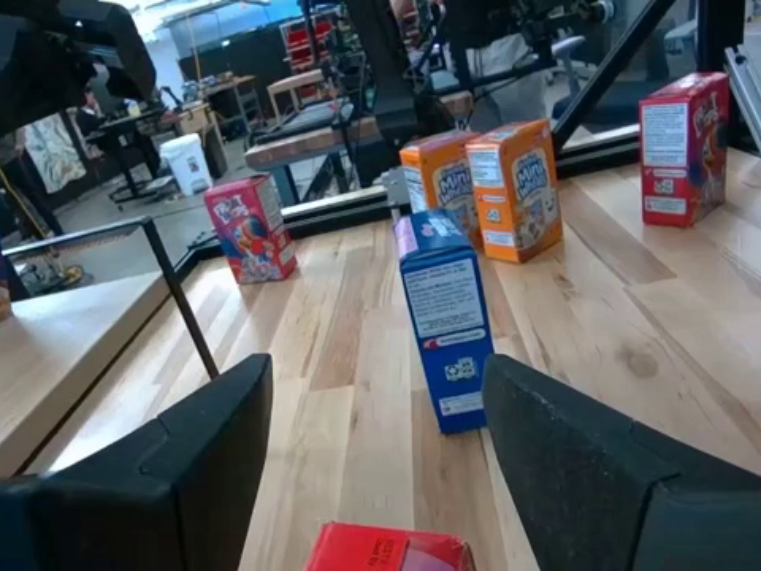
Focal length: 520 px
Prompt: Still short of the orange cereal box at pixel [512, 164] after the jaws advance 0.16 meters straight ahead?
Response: Yes.

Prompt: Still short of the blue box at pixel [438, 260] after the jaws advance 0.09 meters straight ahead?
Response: Yes.

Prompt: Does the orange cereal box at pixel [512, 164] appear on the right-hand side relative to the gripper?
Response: Yes.

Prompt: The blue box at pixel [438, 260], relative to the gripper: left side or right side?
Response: Right.

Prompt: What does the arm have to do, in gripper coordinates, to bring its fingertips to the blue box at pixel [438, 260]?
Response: Right 0.043 meters, down 0.024 meters, forward 0.167 meters.

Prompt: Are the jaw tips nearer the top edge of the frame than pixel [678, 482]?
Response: Yes.

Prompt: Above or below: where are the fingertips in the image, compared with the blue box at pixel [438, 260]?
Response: Below.

